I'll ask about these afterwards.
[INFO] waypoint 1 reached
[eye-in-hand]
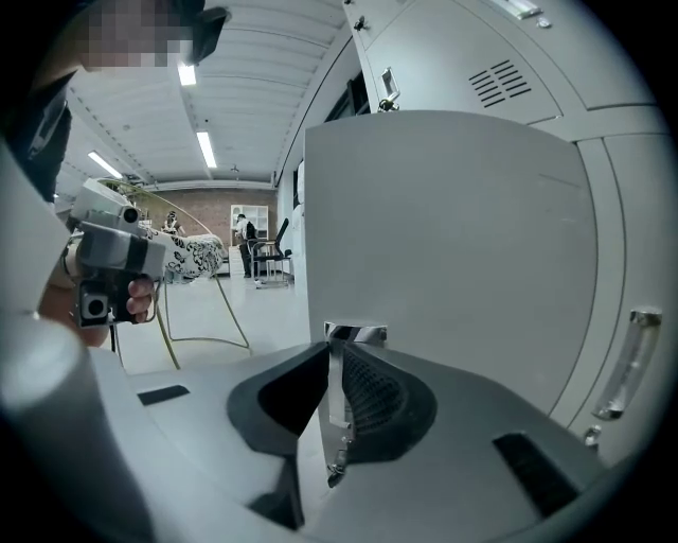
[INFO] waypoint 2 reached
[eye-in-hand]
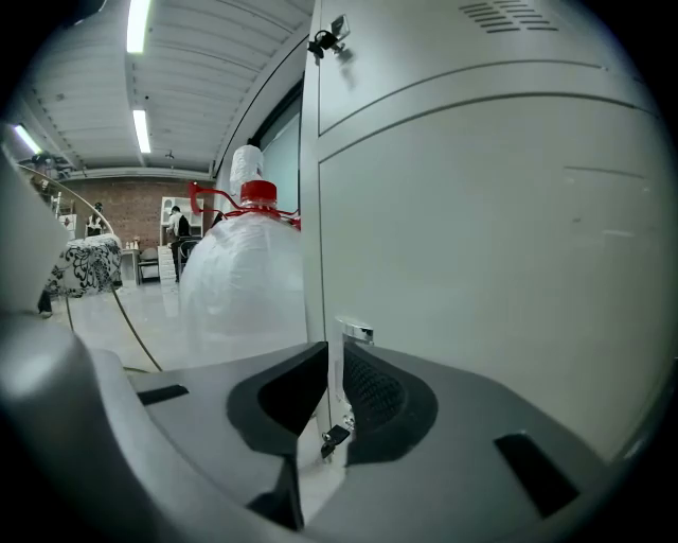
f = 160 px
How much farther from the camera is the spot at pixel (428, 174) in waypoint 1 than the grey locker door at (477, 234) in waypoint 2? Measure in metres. 0.030 meters.
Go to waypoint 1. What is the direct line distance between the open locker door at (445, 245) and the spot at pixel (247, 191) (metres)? 5.285 meters.
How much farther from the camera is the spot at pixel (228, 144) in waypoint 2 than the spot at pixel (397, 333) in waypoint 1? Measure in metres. 2.351 meters.
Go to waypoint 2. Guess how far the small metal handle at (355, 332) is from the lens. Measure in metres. 0.132 meters.
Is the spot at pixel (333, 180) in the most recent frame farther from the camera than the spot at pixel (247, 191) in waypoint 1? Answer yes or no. No.
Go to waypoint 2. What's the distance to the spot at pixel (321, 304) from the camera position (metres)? 0.159 meters.
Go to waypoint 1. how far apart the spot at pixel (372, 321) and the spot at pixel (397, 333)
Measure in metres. 0.021 meters.
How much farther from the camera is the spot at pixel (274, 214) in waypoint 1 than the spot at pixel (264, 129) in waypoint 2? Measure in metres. 2.303 meters.
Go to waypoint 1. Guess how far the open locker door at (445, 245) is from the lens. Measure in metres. 0.099 meters.
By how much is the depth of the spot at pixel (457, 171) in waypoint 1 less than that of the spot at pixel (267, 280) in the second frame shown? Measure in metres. 0.073 meters.
